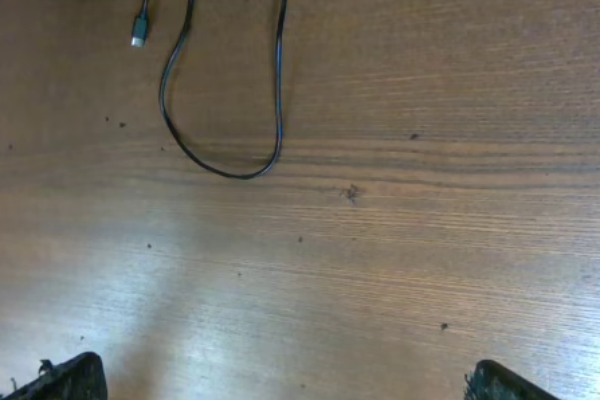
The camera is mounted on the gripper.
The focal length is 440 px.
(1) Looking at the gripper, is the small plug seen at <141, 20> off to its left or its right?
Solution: left
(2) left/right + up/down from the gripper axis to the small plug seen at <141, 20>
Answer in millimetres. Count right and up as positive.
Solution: -116, 72
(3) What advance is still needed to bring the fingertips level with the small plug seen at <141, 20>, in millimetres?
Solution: 290
